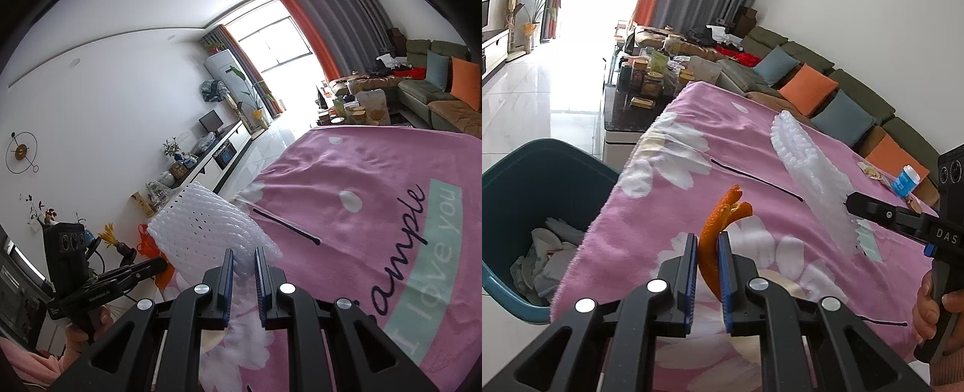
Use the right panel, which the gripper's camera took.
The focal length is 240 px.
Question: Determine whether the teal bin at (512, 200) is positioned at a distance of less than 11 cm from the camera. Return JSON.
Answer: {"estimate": false}

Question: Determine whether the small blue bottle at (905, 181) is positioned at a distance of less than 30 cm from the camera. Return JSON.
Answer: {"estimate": false}

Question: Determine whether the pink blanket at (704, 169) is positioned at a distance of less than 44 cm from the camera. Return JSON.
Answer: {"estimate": true}

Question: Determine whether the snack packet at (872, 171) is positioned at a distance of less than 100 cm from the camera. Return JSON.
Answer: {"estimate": true}

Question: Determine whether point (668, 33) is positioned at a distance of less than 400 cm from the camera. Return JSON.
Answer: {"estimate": true}

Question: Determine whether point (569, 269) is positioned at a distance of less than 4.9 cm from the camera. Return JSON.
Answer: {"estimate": false}

